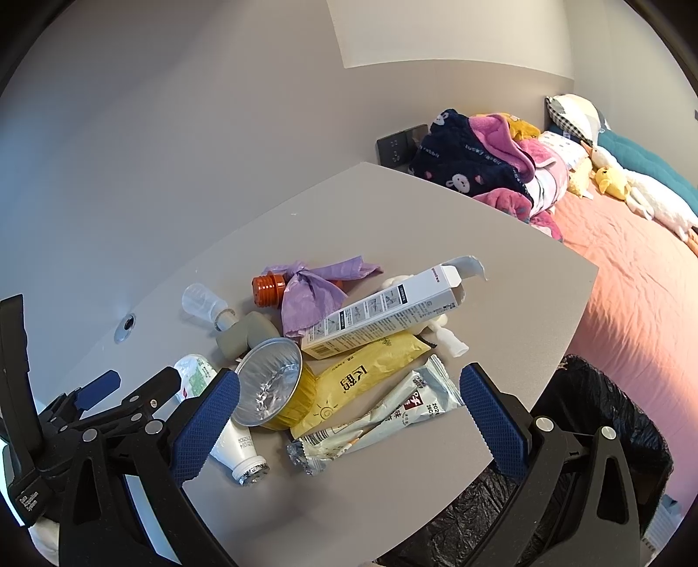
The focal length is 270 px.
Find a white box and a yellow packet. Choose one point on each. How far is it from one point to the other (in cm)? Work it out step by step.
White box: pixel (384, 312), depth ≈ 21.2 cm
Yellow packet: pixel (361, 379), depth ≈ 21.4 cm
Difference across the image ≈ 5.9 cm
Depth difference = 21.4 - 21.2 = 0.2 cm
Straight-line distance = sqrt(difference across the image^2 + depth difference^2) = sqrt(5.9^2 + 0.2^2) = 5.9 cm
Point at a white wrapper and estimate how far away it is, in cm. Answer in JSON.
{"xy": [374, 418], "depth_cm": 19.5}
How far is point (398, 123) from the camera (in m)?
0.536
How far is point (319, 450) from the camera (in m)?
0.187
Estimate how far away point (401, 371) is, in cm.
23.4
